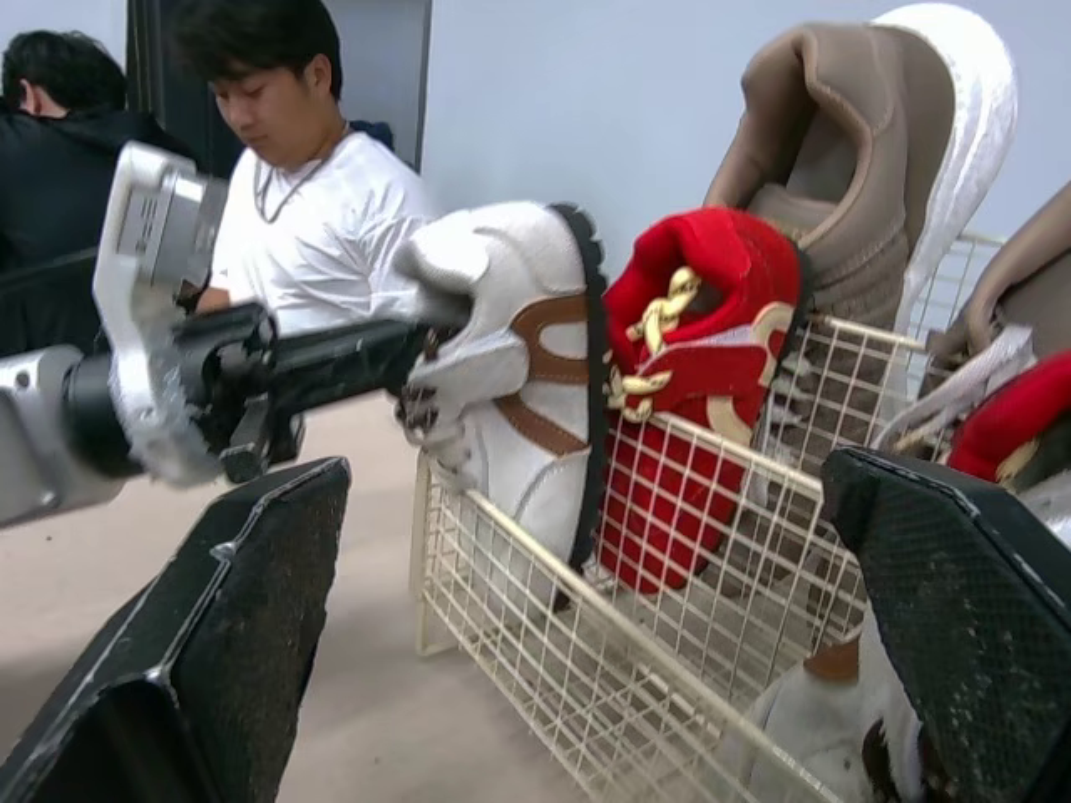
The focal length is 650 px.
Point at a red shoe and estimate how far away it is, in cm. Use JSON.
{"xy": [700, 367], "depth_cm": 23.2}
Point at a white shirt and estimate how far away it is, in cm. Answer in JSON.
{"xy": [313, 266], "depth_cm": 101.0}
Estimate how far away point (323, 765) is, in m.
0.25
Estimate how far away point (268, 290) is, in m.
1.04
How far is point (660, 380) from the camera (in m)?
0.23
